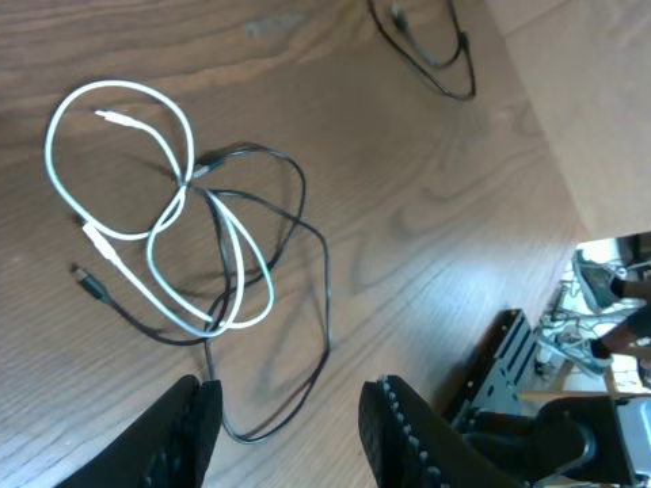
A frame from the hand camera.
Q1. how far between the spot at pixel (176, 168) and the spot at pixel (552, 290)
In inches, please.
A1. ~24.1 in

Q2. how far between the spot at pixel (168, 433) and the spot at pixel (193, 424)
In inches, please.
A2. ~0.6 in

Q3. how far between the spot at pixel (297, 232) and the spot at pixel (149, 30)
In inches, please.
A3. ~7.9 in

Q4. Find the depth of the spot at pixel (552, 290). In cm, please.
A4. ~70.5 cm

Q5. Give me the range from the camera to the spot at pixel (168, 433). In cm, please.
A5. ~7.0 cm

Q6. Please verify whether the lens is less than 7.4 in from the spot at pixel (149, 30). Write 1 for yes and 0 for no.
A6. 0

